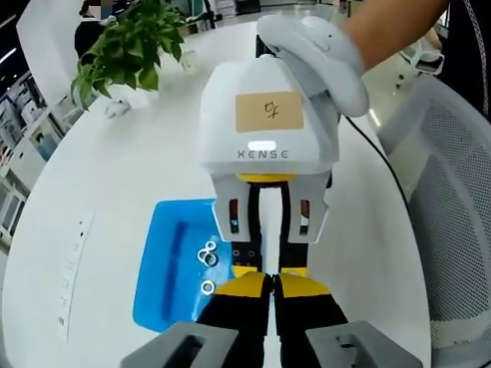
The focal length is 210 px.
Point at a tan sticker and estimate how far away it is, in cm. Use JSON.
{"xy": [260, 112], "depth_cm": 7.6}
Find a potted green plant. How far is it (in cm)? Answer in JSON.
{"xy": [125, 53], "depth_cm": 36.0}
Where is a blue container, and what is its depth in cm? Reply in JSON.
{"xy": [170, 297], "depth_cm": 21.9}
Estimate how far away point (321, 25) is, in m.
0.067
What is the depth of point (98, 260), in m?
0.254
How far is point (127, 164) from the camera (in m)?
0.398
